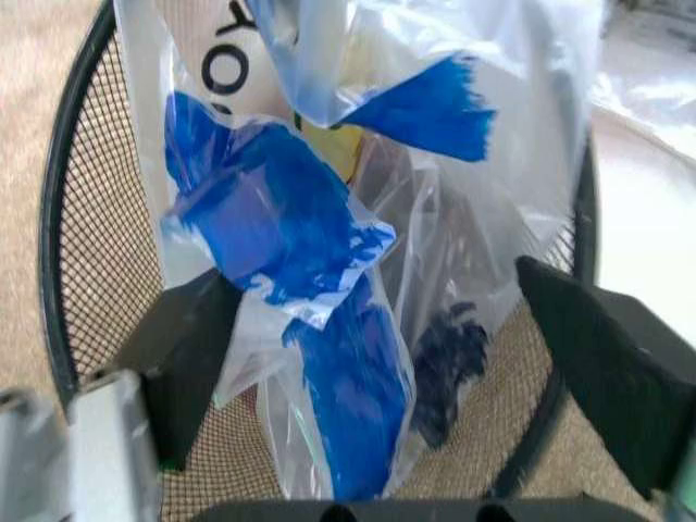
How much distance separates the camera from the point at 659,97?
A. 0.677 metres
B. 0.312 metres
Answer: B. 0.312 metres
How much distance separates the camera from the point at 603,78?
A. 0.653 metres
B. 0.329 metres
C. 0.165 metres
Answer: B. 0.329 metres
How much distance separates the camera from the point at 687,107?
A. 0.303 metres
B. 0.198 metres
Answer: A. 0.303 metres
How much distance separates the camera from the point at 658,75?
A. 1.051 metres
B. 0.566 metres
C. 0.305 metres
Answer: C. 0.305 metres
